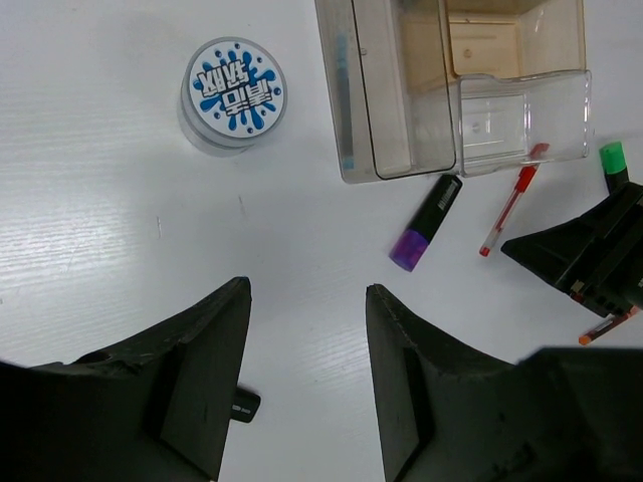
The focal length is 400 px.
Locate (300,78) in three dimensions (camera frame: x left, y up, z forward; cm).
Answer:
(1.7, 13.9, 32.9)

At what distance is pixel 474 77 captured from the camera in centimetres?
31.5

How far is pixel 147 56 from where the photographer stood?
0.283m

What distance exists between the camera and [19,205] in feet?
0.854

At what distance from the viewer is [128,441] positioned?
6.3 cm

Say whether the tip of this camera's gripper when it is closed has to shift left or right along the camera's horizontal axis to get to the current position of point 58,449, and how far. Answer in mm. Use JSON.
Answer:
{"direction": "left", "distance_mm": 27}

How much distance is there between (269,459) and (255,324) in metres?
0.122

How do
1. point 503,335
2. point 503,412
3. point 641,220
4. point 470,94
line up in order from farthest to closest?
point 503,335, point 470,94, point 641,220, point 503,412

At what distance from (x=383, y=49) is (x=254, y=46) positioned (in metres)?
0.157

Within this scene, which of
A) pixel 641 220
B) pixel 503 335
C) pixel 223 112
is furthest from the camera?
pixel 503 335

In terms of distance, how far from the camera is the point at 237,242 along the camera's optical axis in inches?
12.53

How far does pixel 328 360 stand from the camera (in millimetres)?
357

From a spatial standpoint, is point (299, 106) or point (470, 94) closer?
point (299, 106)

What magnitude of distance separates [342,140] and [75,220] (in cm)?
21.4

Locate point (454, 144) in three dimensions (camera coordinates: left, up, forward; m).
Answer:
(-0.108, 0.082, 0.320)

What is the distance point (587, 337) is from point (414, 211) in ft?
1.009

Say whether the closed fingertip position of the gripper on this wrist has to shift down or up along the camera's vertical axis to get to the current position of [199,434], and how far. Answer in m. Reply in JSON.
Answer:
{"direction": "down", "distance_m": 0.028}

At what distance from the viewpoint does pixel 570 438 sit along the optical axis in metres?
0.032

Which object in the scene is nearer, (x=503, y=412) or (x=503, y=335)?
(x=503, y=412)

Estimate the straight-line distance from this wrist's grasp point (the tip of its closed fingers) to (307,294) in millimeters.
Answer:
198

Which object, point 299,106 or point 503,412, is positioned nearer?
point 503,412

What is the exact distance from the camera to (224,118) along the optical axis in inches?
9.49

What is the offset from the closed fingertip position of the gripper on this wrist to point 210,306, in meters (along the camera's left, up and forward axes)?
(0.025, -0.001, -0.038)

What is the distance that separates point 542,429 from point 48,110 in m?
0.323

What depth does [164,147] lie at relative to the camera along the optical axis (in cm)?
29.2

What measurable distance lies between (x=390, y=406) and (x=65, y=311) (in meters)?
0.268

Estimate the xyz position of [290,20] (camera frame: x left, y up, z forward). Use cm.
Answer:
(2.5, 18.4, 32.2)
